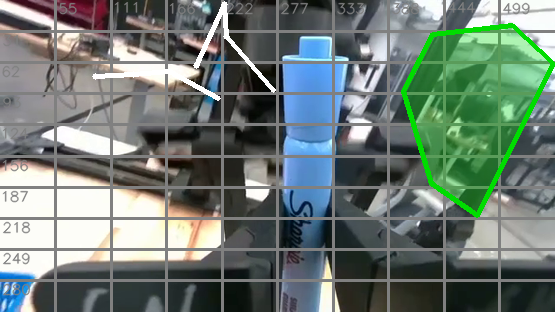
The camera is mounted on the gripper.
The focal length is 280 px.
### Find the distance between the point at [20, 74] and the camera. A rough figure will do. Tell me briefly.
About 9 feet from the camera.

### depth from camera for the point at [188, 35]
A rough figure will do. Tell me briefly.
The point at [188, 35] sits about 13 feet away.

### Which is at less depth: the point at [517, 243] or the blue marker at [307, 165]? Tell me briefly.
Closer: the blue marker at [307, 165]

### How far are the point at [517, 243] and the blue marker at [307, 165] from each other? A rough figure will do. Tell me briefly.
Close to 16 feet.

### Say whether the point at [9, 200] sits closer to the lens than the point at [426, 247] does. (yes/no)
Yes

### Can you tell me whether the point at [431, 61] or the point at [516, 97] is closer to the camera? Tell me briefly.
Pretty sure it's the point at [431, 61].

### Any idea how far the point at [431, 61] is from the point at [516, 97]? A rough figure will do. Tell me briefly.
roughly 18 feet

